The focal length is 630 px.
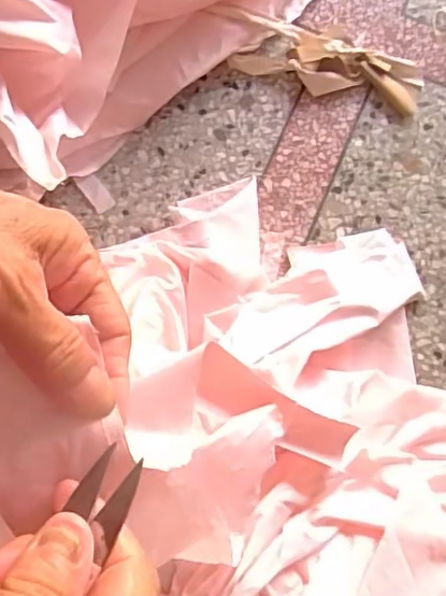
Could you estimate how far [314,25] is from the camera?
702mm

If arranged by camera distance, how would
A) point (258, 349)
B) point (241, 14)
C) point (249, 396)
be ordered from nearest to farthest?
point (249, 396)
point (258, 349)
point (241, 14)

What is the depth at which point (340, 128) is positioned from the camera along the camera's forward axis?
687 millimetres

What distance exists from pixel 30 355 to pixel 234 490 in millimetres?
305

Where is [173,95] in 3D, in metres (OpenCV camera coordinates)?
(-0.053, -0.215, 0.652)

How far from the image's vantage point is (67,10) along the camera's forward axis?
519 mm

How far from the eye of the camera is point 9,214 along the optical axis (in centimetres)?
22.1

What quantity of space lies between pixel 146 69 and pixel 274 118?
15.0 centimetres

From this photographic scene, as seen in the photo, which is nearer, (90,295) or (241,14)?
(90,295)

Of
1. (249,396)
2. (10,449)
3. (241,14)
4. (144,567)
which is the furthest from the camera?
(241,14)

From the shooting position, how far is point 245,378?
0.505 m

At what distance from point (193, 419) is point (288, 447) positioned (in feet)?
0.269

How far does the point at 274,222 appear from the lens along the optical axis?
664 millimetres

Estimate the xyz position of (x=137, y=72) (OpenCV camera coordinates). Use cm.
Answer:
(-8.9, -23.3, 63.0)

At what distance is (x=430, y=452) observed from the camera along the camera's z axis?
59.8cm

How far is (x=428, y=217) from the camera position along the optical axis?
682 millimetres

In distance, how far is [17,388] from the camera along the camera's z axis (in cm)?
23.5

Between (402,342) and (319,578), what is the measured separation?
0.240 meters

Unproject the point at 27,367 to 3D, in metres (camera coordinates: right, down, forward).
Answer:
(-0.068, 0.024, 0.218)

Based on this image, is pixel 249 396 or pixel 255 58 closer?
pixel 249 396

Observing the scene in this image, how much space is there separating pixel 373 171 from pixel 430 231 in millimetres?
87

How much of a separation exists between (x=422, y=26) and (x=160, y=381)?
52.0 centimetres
